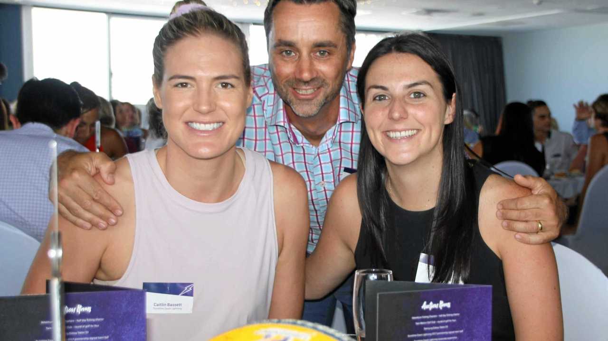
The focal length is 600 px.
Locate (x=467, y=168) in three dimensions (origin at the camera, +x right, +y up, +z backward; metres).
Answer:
(0.49, 0.01, -1.78)

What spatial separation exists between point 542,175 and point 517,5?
24.9 ft

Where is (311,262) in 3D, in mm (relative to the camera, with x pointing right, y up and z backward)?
(24, -305, -1975)

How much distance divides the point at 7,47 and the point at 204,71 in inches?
446

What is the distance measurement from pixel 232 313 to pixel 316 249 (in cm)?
48

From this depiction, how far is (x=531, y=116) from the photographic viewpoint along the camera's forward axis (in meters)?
5.53

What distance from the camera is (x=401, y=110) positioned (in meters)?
1.68

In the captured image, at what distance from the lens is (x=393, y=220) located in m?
1.80

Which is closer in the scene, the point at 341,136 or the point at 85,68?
the point at 341,136

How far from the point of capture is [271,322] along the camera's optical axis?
0.79 meters

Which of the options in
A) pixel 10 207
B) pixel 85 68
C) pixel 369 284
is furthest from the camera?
pixel 85 68

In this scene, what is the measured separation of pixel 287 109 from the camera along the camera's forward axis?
2.44 metres

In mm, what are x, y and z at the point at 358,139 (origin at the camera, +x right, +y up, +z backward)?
(221, 126, -2406)

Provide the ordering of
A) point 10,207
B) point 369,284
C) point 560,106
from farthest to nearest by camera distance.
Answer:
point 560,106 > point 10,207 > point 369,284

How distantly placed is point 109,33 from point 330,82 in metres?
11.1

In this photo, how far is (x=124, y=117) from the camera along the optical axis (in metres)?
8.94

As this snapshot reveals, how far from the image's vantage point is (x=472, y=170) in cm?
179

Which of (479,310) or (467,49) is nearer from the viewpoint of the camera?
(479,310)

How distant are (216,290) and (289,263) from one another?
0.27 metres

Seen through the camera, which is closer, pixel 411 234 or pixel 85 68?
pixel 411 234

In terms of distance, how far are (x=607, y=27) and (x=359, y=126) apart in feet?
47.1

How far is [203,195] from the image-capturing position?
1670 mm

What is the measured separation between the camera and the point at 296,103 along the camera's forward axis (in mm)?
2309
